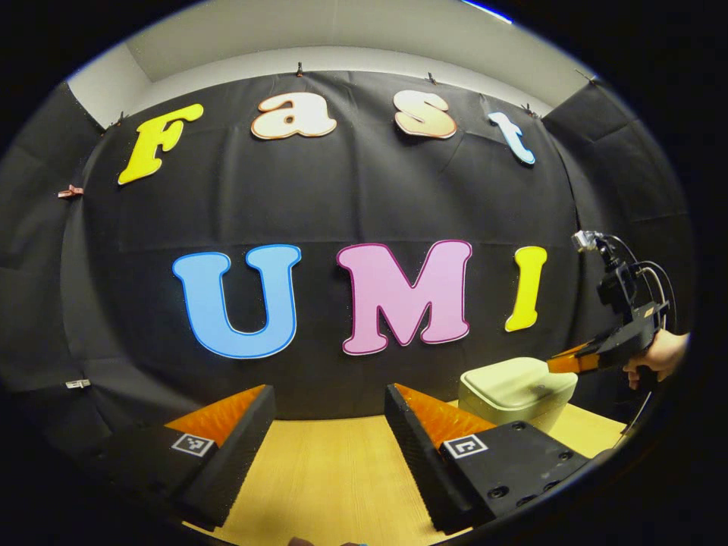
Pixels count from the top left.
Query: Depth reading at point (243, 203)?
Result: 518 millimeters from the camera.
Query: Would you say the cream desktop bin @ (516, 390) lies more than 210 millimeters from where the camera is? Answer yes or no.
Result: yes
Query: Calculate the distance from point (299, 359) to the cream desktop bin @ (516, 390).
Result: About 505 millimeters, straight-line.
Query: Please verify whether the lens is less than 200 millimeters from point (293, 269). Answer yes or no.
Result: no
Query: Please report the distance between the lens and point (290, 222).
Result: Roughly 546 millimeters from the viewpoint.
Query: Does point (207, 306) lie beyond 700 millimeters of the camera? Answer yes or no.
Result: no
